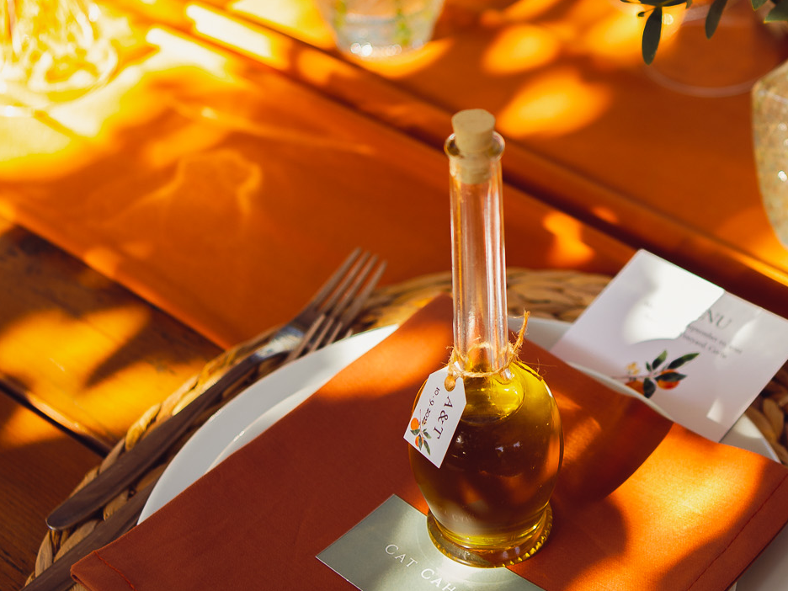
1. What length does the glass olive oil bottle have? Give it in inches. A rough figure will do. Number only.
7
